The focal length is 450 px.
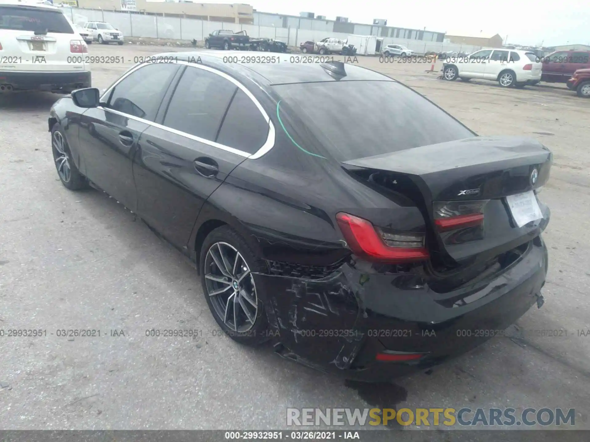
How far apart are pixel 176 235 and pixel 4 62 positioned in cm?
695

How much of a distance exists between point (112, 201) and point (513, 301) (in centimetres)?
414

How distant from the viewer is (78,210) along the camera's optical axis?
15.4 ft

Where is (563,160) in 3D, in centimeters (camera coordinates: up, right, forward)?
(107, 469, 784)

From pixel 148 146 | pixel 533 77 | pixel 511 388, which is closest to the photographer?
pixel 511 388

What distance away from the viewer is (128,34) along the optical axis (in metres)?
48.2

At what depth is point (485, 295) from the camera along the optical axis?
2.28 meters

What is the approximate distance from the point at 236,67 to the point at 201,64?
15.6 inches

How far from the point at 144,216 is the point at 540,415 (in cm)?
303

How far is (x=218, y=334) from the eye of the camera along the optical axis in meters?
2.98

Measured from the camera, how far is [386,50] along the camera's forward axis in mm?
49688

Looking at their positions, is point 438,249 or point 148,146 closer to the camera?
point 438,249

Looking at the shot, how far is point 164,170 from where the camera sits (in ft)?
10.4

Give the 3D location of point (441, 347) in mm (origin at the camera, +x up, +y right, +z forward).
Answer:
(-615, 710, 2166)

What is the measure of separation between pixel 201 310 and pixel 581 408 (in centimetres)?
242

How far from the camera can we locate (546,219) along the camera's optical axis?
8.86ft

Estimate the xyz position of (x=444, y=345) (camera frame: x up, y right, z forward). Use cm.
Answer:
(-60, 72, 217)

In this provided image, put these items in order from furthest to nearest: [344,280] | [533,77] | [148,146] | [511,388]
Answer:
1. [533,77]
2. [148,146]
3. [511,388]
4. [344,280]

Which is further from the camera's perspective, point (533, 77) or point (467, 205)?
point (533, 77)

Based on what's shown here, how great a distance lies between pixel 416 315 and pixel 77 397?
1.85 m

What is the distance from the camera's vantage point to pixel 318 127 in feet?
8.30

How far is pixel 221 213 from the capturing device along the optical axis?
2652mm
